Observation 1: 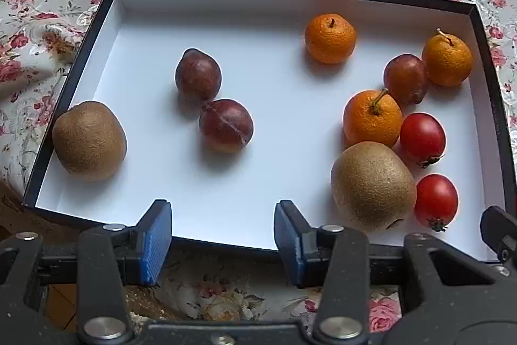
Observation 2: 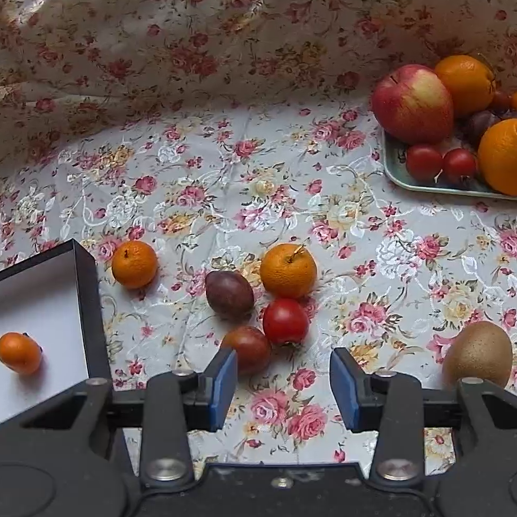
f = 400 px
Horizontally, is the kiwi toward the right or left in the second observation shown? Right
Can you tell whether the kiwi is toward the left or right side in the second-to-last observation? Left
